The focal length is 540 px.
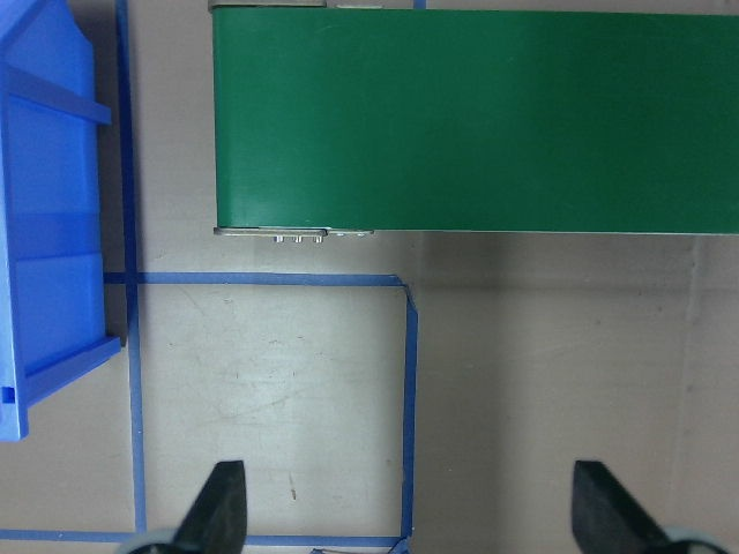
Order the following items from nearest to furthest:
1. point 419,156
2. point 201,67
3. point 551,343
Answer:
point 419,156, point 201,67, point 551,343

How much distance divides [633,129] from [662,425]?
0.868 feet

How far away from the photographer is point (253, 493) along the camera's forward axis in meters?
0.482

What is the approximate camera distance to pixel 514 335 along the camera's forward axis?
1.522 feet

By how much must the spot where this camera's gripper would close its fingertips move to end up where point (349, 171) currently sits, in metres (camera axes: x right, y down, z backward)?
(-0.029, -0.134, -0.219)

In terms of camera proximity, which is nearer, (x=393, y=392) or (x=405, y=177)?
(x=405, y=177)

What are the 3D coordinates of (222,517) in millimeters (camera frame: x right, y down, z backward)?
(-35, 55, -124)

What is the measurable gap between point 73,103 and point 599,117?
37.5cm

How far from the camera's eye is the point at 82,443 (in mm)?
476

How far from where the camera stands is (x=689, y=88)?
373 millimetres

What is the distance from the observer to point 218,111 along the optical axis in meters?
0.374

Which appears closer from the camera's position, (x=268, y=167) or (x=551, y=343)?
(x=268, y=167)

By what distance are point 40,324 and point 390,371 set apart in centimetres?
26.8

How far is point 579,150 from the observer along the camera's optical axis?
0.378m

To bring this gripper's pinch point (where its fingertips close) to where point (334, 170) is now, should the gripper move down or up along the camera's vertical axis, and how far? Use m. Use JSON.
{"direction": "up", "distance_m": 0.135}

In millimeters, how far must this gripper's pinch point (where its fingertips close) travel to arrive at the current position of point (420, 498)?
352

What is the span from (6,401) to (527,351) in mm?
384

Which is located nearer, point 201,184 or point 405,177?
point 405,177

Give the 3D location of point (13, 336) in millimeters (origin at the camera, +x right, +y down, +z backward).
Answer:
(-217, 35, -322)

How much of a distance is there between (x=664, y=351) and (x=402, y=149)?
293 millimetres

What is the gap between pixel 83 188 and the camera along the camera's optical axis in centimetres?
42.0

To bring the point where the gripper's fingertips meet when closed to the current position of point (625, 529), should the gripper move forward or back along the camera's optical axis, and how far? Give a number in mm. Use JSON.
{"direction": "back", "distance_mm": 46}

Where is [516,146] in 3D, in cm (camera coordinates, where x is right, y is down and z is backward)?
(10.1, -9.4, -37.7)

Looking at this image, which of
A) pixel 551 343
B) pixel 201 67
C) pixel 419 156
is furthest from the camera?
pixel 551 343

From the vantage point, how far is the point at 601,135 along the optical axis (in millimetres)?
377

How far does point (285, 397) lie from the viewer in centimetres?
47.1
